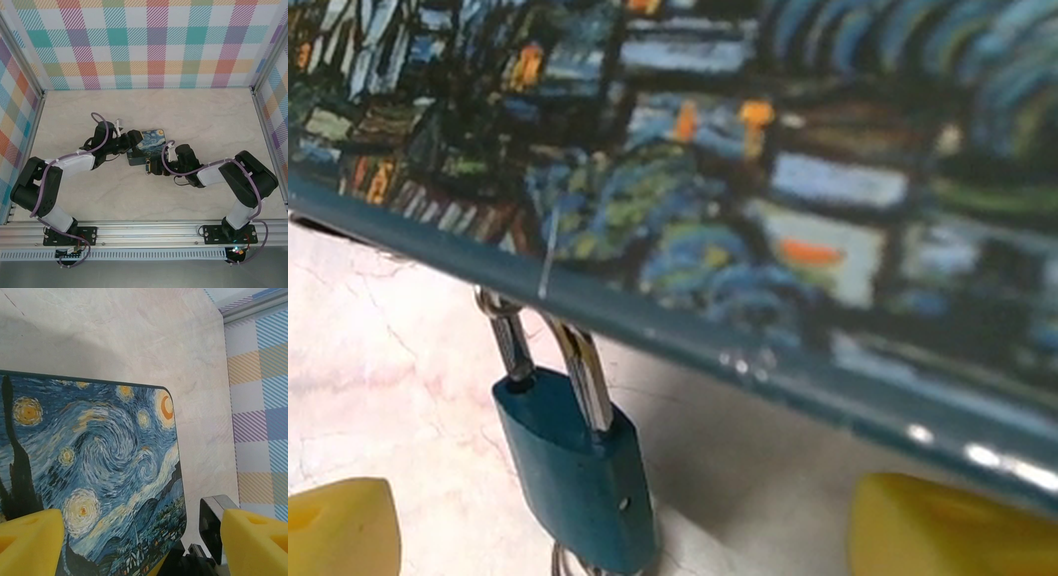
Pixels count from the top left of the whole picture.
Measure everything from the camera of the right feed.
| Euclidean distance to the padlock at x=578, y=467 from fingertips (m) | 0.011 |
